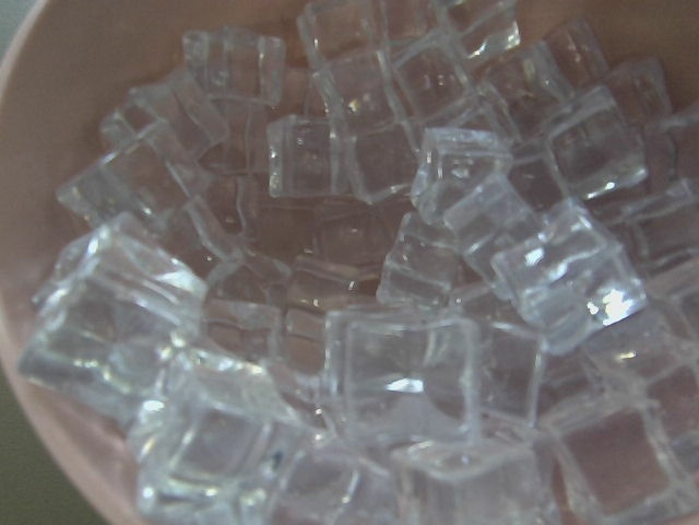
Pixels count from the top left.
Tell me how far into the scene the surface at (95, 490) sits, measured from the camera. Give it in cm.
9.6

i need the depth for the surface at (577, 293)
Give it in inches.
5.5

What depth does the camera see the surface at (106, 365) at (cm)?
10.5

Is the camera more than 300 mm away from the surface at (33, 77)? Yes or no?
no

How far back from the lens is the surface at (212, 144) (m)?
0.170

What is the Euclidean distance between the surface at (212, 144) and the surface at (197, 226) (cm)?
2.9

